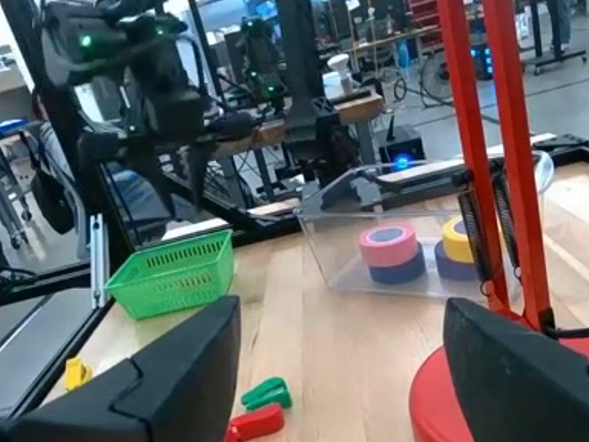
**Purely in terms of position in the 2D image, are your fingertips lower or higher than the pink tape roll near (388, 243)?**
lower

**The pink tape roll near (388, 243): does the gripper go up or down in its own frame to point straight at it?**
down

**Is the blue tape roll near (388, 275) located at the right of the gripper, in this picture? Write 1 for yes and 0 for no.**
1

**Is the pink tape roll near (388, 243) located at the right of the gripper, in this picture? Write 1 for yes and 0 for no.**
1

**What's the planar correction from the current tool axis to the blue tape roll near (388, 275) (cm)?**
right: 7.9 centimeters, down: 16.1 centimeters

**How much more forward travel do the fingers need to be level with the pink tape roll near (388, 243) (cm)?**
34.9 centimeters

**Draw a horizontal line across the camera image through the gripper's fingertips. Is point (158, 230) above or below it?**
above

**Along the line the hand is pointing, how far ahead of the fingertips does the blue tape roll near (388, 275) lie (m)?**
0.363 meters

